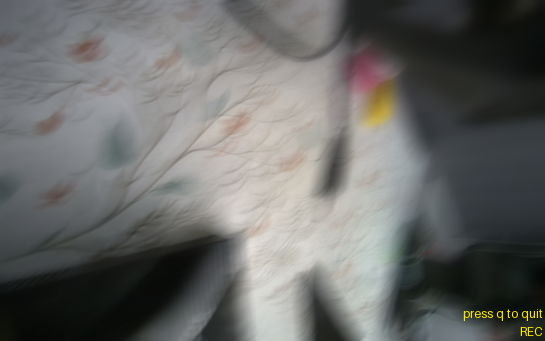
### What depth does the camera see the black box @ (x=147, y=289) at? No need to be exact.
4 inches.

